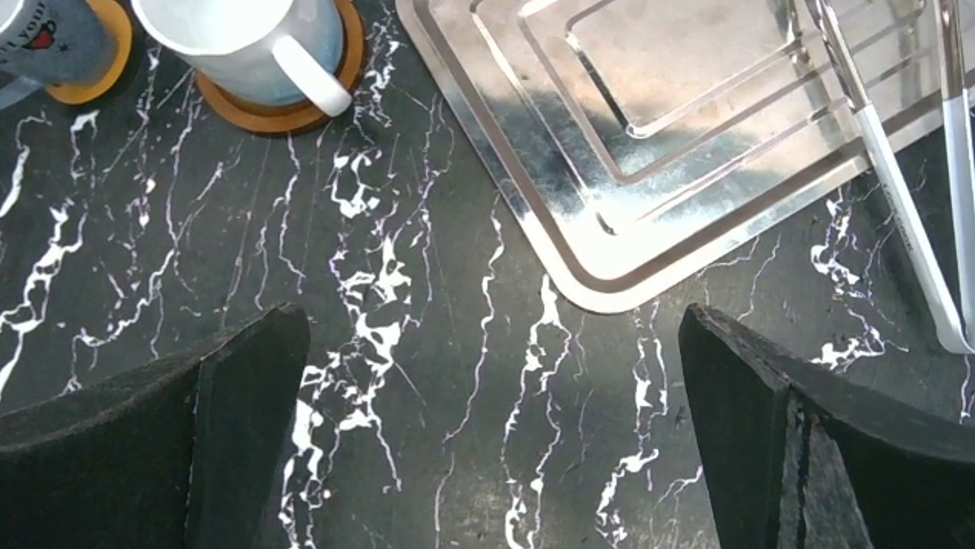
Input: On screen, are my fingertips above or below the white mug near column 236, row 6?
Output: below
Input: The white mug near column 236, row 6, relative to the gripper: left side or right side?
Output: left
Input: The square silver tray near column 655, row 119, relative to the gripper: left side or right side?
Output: right
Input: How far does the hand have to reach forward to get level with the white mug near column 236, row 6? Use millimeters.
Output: 226
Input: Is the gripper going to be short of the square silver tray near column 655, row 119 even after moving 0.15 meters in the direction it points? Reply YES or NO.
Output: YES
